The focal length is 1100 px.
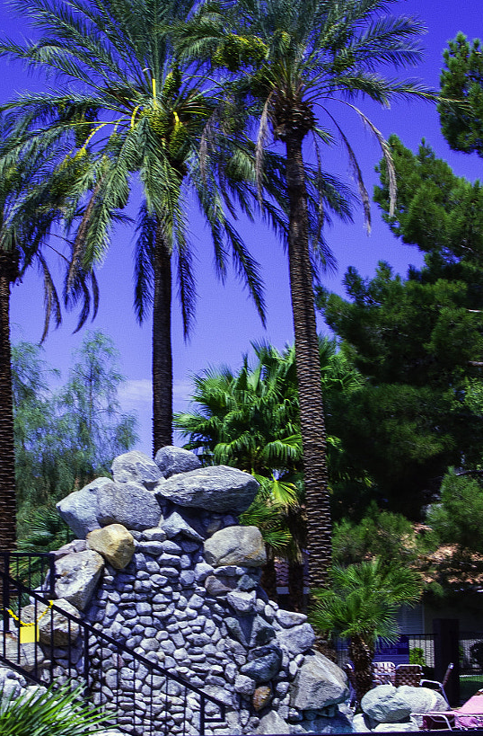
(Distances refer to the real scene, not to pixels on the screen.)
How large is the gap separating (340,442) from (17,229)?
8.80m

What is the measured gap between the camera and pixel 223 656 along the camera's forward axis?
48.3 feet

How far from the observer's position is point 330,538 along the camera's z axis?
21081 millimetres

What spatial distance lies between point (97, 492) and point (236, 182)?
9.46m

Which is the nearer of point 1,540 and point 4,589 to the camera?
point 4,589

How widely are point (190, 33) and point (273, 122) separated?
8.48 ft

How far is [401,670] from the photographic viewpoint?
25291 mm

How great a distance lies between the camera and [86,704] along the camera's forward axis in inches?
255

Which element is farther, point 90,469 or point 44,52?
point 90,469

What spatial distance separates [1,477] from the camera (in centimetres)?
2319

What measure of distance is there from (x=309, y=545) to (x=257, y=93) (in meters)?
8.55

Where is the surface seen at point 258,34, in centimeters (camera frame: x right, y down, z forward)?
(29, -609, 2077)

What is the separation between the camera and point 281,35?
20.2 meters

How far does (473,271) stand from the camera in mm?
25933

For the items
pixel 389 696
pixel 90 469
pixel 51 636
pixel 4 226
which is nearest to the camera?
pixel 51 636

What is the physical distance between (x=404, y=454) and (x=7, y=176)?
10.7 meters

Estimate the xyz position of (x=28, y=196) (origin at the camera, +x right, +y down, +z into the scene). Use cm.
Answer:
(-444, -355, 2295)

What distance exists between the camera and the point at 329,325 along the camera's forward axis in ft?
89.7

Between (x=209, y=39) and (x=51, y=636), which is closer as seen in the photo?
(x=51, y=636)

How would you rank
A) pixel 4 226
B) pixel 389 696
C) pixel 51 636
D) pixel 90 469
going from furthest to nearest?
1. pixel 90 469
2. pixel 4 226
3. pixel 389 696
4. pixel 51 636

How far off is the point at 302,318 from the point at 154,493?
21.1ft

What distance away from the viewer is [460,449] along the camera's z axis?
25761 millimetres

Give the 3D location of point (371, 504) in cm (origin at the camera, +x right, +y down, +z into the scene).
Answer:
(294, 311, 2489)
